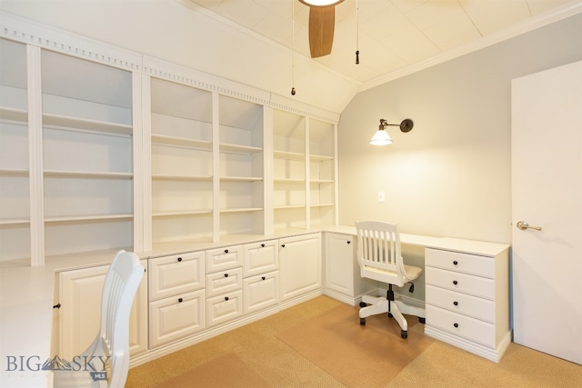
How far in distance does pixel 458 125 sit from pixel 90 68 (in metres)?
3.26

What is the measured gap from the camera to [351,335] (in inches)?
93.6

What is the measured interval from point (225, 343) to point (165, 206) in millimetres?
1385

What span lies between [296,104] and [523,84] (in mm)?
2105

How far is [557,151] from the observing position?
79.7 inches

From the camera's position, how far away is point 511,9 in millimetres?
2059

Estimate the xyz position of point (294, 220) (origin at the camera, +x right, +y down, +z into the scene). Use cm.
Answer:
(4, 36, 366)

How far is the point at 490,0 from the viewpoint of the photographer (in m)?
1.96

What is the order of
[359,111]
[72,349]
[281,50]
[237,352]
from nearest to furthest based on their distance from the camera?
[72,349]
[237,352]
[281,50]
[359,111]

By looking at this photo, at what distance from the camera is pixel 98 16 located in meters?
1.82

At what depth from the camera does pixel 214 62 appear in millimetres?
2385

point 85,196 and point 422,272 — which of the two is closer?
point 85,196

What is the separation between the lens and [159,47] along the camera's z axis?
2.12m

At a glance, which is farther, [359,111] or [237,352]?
[359,111]

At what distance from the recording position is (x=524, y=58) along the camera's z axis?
7.39 ft

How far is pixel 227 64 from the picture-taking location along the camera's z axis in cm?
246

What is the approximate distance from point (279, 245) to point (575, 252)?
2413 mm

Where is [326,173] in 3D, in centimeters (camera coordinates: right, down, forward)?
(53, -31, 388)

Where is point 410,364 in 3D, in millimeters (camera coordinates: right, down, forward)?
(891, 1274, 1973)

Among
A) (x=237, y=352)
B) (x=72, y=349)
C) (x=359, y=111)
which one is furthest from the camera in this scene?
(x=359, y=111)

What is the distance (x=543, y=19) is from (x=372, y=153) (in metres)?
1.80

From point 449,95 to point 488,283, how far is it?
1.81 m
